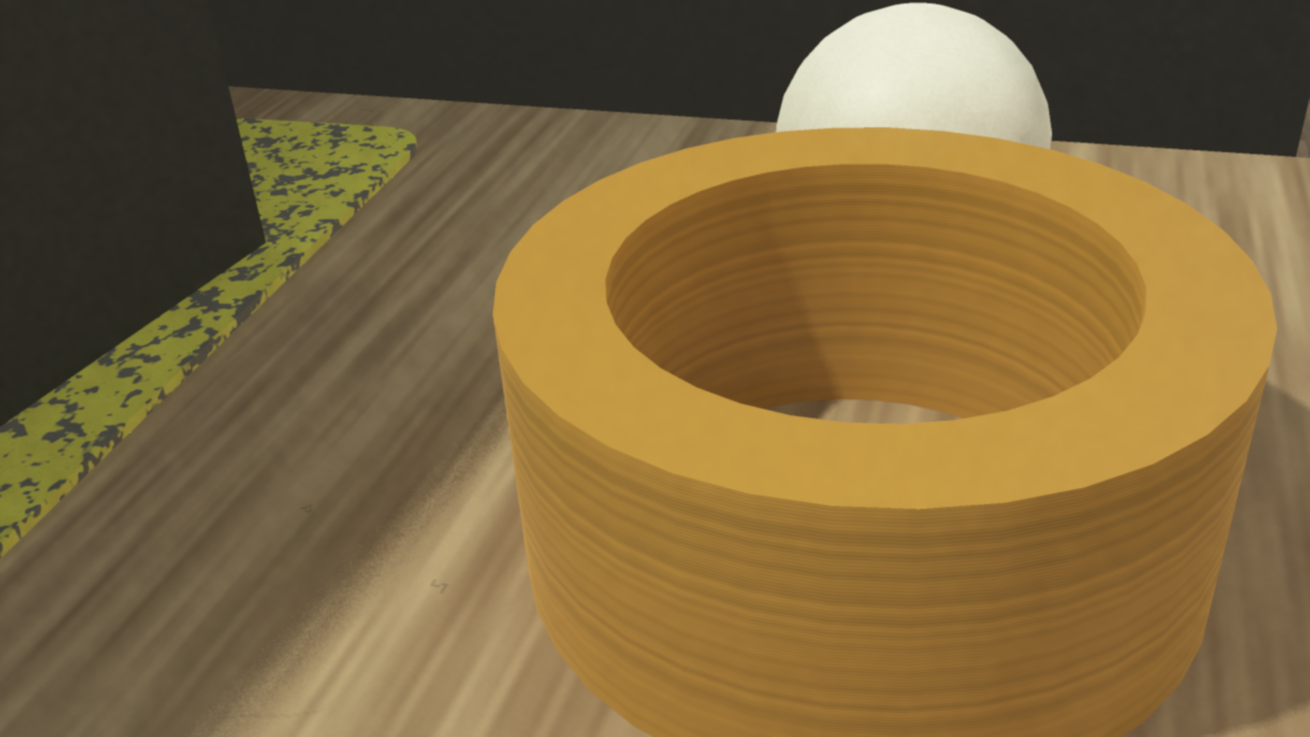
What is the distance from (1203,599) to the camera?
0.174 meters

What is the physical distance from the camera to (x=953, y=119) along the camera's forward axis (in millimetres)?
244

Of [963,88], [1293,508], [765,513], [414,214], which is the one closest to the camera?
[765,513]

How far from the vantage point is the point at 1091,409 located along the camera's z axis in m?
0.154

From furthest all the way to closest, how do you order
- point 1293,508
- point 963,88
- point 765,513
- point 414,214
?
1. point 414,214
2. point 963,88
3. point 1293,508
4. point 765,513

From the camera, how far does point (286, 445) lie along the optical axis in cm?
24.0

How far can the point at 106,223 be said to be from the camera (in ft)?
0.857

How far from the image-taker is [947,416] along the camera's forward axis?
237 mm

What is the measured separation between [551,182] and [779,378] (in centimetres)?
11.7

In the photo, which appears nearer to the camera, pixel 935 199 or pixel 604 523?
pixel 604 523

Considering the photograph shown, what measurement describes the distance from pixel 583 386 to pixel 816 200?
2.93 inches

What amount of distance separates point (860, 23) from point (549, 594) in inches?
5.41

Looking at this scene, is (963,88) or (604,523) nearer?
(604,523)

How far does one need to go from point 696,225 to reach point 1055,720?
0.096 m

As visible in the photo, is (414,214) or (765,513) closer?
(765,513)

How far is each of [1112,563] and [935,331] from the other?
0.085 meters

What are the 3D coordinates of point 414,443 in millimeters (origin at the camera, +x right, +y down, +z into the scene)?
(-45, 14, 239)

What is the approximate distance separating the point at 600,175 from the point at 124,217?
120 mm

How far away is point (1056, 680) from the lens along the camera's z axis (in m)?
0.159

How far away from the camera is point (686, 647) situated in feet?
0.533

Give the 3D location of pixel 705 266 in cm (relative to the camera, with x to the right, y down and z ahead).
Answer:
(0.9, -1.7, 22.0)

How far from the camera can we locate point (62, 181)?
249mm

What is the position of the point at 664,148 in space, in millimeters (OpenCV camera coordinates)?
(3, -60, 348)
